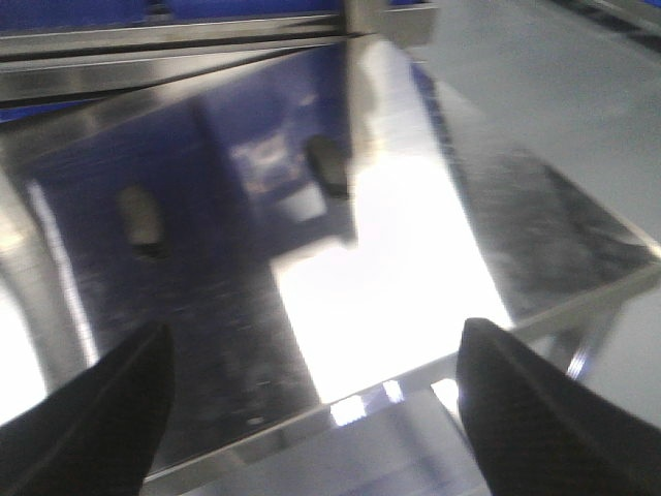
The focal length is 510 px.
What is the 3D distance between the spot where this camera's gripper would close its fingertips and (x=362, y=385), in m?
0.237

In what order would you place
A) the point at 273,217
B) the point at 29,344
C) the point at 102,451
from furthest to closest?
the point at 273,217 > the point at 29,344 > the point at 102,451

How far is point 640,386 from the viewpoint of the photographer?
1437 mm

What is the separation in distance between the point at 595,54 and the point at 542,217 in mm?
2856

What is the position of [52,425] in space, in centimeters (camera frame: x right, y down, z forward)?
(-3.9, 2.9, 7.6)

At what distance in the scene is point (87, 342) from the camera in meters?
0.388

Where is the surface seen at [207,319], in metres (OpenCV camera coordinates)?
(-0.085, 0.072, 0.389)

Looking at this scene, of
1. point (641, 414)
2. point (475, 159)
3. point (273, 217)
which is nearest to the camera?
point (273, 217)

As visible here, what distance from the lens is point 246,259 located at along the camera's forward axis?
17.23 inches

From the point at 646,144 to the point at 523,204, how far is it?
7.151 feet

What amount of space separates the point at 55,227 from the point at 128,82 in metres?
0.291

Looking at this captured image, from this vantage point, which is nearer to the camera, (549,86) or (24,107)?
(24,107)

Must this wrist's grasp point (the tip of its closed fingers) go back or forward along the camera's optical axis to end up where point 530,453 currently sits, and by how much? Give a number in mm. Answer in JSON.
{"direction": "back", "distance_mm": 34}

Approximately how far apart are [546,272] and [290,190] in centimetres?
24.6

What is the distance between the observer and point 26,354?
38.7 cm

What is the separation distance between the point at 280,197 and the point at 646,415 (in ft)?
4.525

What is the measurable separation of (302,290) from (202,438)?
135 mm

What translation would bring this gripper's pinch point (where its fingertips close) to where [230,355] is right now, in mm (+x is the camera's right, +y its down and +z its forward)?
(-62, 62, 240)

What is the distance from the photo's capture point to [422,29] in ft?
2.890

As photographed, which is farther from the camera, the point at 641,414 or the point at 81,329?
the point at 641,414

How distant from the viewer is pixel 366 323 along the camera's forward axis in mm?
377

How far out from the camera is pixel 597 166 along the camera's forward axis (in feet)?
7.044

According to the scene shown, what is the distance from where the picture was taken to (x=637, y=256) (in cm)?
40.0

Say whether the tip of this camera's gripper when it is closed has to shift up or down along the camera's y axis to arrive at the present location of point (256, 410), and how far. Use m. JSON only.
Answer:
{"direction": "down", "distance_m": 0.088}

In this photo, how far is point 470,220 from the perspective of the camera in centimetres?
44.5

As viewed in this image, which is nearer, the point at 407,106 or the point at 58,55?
the point at 407,106

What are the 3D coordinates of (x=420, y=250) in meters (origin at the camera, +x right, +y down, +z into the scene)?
(0.086, 0.021, 0.429)
